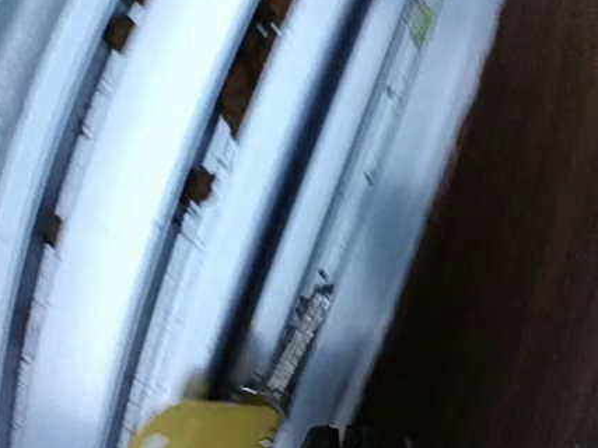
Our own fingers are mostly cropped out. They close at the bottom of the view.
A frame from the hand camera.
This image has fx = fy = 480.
What depth does the camera see the yellow-tagged key at? (Unit: millimetres) Leave out the unit. -> 89
How far should the hand move laterally to line up with the yellow-tagged key? (Unit: millimetres) Leave out the unit. Use signs: + is right. -> -31
